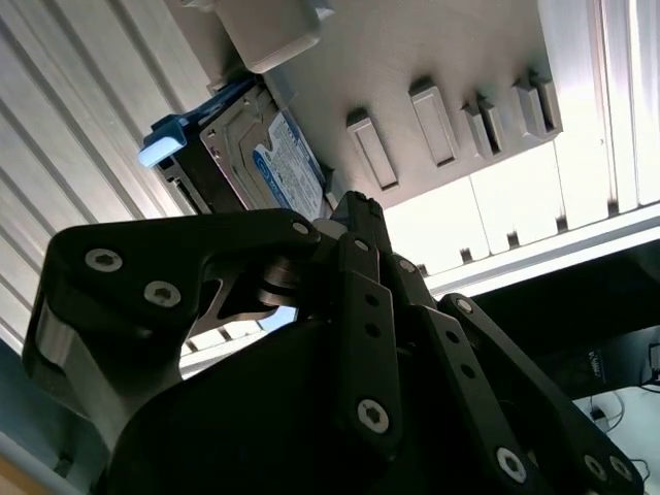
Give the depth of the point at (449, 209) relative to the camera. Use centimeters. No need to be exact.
It's 33cm away.
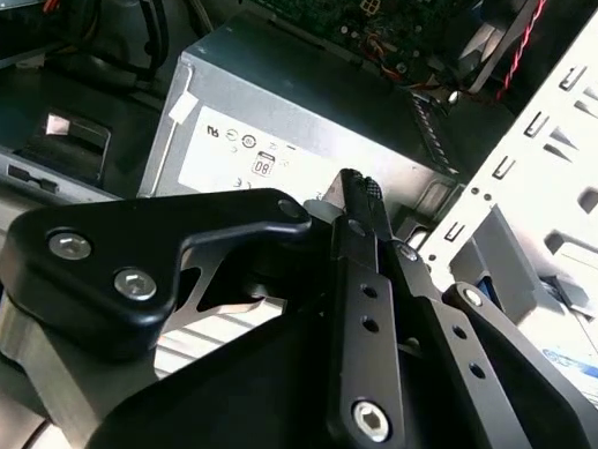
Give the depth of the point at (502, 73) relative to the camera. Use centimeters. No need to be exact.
It's 19cm away.
